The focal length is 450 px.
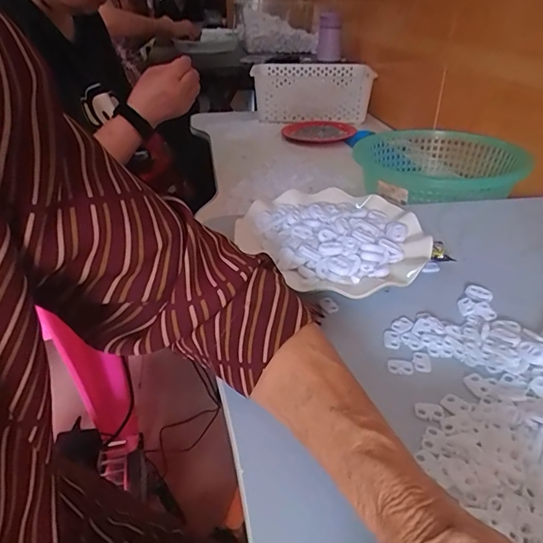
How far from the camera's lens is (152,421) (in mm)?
1190

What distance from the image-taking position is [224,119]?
119.2cm

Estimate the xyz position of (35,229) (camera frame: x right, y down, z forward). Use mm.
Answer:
(-108, -19, 208)

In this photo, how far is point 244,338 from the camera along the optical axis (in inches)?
10.99

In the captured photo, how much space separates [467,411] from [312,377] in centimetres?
11.6

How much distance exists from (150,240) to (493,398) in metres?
0.24

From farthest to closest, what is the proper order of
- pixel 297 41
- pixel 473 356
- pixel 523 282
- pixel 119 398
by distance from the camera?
pixel 297 41 → pixel 119 398 → pixel 523 282 → pixel 473 356

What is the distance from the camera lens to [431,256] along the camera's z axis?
431 mm

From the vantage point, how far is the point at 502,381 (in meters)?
0.31

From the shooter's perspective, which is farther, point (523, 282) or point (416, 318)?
point (523, 282)

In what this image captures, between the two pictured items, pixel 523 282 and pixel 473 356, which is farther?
pixel 523 282

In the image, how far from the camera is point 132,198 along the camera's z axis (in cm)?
24.8

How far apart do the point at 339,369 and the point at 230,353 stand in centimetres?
7.0

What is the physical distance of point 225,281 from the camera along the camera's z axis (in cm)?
29.6

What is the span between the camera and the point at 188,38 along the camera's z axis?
5.710 feet

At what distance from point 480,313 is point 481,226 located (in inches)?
8.43

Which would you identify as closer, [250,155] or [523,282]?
[523,282]

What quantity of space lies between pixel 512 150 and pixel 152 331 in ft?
2.02

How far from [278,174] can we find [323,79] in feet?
2.14

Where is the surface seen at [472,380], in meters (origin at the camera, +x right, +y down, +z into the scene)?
(0.140, 0.076, 0.315)

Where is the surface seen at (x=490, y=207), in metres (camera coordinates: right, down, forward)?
(0.268, -0.079, 0.554)

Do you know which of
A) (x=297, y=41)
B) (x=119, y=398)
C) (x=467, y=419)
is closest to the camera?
(x=467, y=419)

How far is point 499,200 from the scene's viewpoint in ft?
1.84
